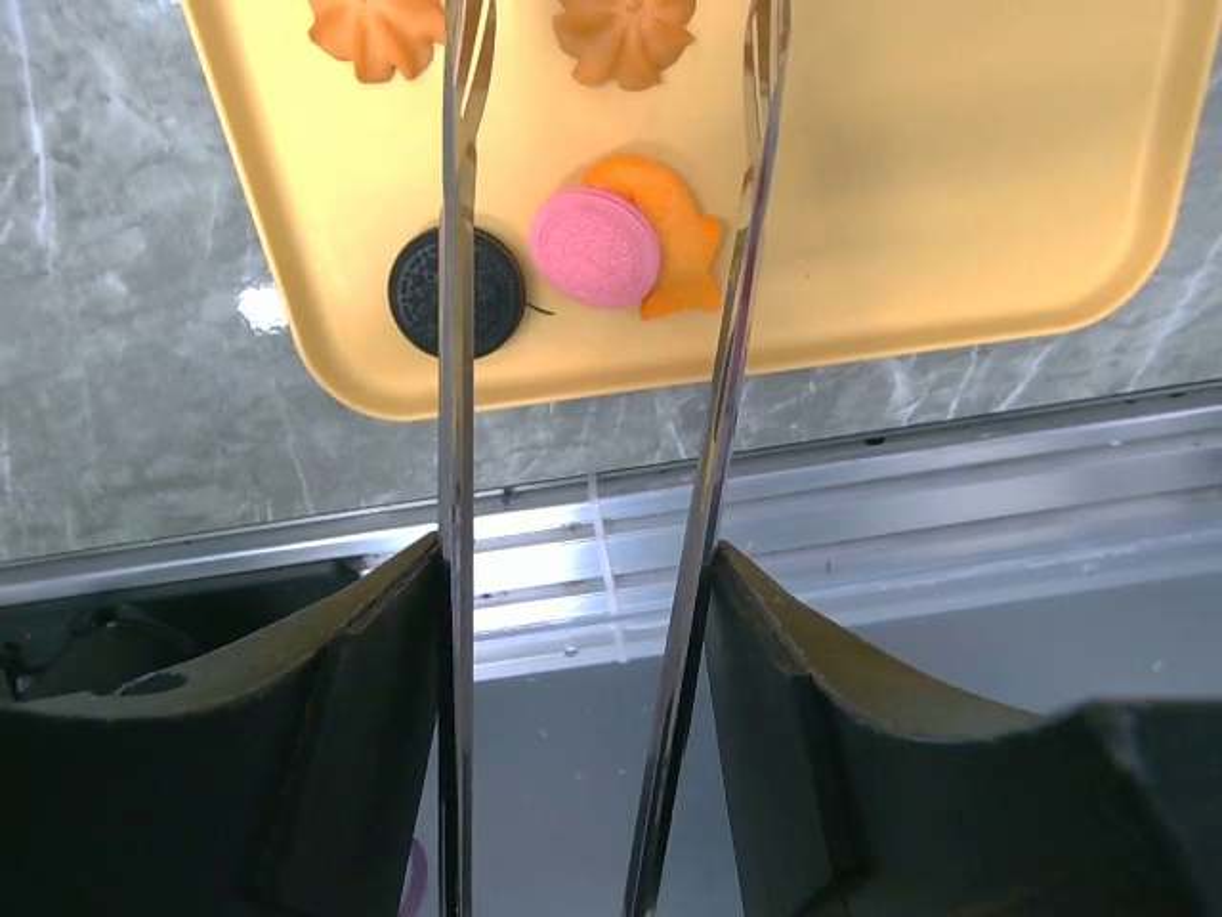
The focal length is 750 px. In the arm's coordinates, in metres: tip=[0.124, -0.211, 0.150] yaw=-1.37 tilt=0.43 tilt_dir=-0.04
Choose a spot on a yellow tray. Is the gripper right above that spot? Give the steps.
Yellow tray: at (955, 172)
Where the gripper would land: (556, 339)
Error right in the image ~ 0.137 m
Error up in the image ~ 0.058 m
Image right, in the arm's axes = (cos(yaw), sin(yaw)) = (cos(-1.37), sin(-1.37)) = (0.199, -0.980)
Image up, in the arm's axes = (-sin(yaw), cos(yaw)) = (0.980, 0.199)
Move = error right * image right + error up * image up = 0.137 * (0.199, -0.980) + 0.058 * (0.980, 0.199) = (0.084, -0.123) m
New position = tip + move = (0.124, -0.211) + (0.084, -0.123) = (0.208, -0.334) m
Length of the move = sqrt(0.084**2 + (-0.123)**2) = 0.149 m
Lined up (within 0.02 m)? 0.149 >= 0.02, so no
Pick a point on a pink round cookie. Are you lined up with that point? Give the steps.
Pink round cookie: at (594, 247)
Where the gripper would land: (556, 339)
Error right in the image ~ 0.013 m
Error up in the image ~ 0.037 m
Image right, in the arm's axes = (cos(yaw), sin(yaw)) = (cos(-1.37), sin(-1.37)) = (0.199, -0.980)
Image up, in the arm's axes = (-sin(yaw), cos(yaw)) = (0.980, 0.199)
Move = error right * image right + error up * image up = 0.013 * (0.199, -0.980) + 0.037 * (0.980, 0.199) = (0.039, -0.005) m
New position = tip + move = (0.124, -0.211) + (0.039, -0.005) = (0.163, -0.216) m
Length of the move = sqrt(0.039**2 + (-0.005)**2) = 0.039 m
Lined up (within 0.02 m)? 0.039 >= 0.02, so no
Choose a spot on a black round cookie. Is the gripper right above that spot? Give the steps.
Black round cookie: at (501, 295)
Where the gripper would land: (556, 339)
Error right in the image ~ -0.018 m
Error up in the image ~ 0.020 m
Image right, in the arm's axes = (cos(yaw), sin(yaw)) = (cos(-1.37), sin(-1.37)) = (0.199, -0.980)
Image up, in the arm's axes = (-sin(yaw), cos(yaw)) = (0.980, 0.199)
Move = error right * image right + error up * image up = -0.018 * (0.199, -0.980) + 0.020 * (0.980, 0.199) = (0.016, 0.022) m
New position = tip + move = (0.124, -0.211) + (0.016, 0.022) = (0.140, -0.189) m
Length of the move = sqrt(0.016**2 + 0.022**2) = 0.027 m
Lined up (within 0.02 m)? 0.027 >= 0.02, so no
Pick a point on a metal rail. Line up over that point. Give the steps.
Metal rail: at (860, 516)
Where the gripper would land: (556, 339)
Error right in the image ~ 0.128 m
Error up in the image ~ -0.082 m
Image right, in the arm's axes = (cos(yaw), sin(yaw)) = (cos(-1.37), sin(-1.37)) = (0.199, -0.980)
Image up, in the arm's axes = (-sin(yaw), cos(yaw)) = (0.980, 0.199)
Move = error right * image right + error up * image up = 0.128 * (0.199, -0.980) + (-0.082) * (0.980, 0.199) = (-0.055, -0.142) m
New position = tip + move = (0.124, -0.211) + (-0.055, -0.142) = (0.069, -0.353) m
Length of the move = sqrt((-0.055)**2 + (-0.142)**2) = 0.152 m
Already lined up (within 0.02 m)? 0.152 >= 0.02, so no
